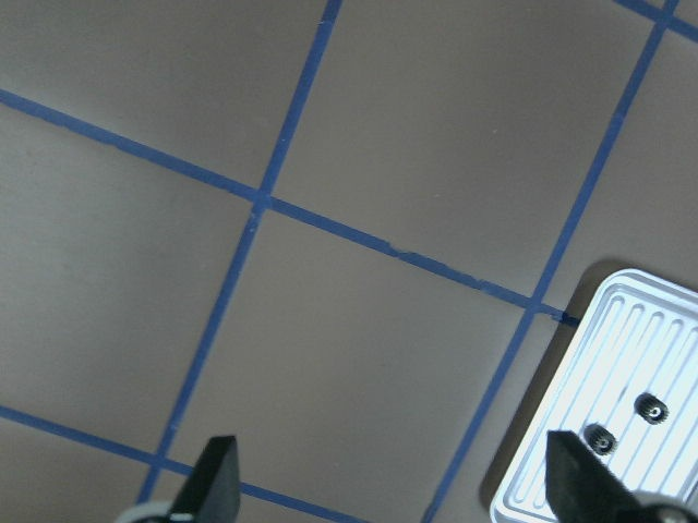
### Is the ribbed metal tray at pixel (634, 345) sitting left or right of the fingertips?
Going by the photo, right.

### Would moving the gripper 0.12 m in its pointing direction leave it still before the ribbed metal tray?
Yes

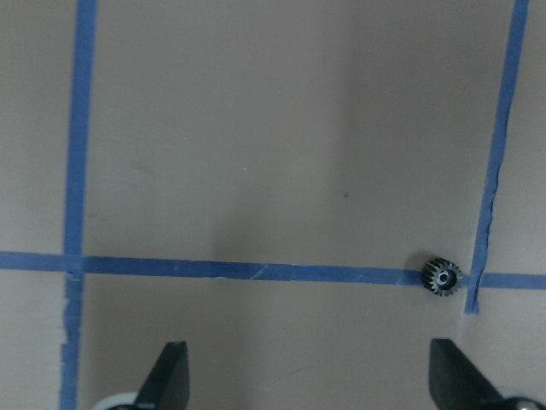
### Is the bearing gear sitting left or right of the fingertips?
Going by the photo, right.

### Would moving the gripper 0.1 m in its pointing direction leave it still before the bearing gear?
No

